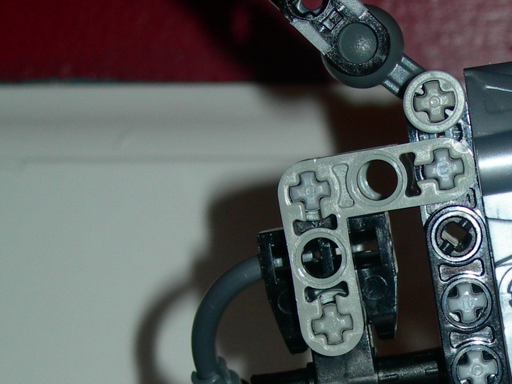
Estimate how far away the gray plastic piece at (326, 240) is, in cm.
29.5
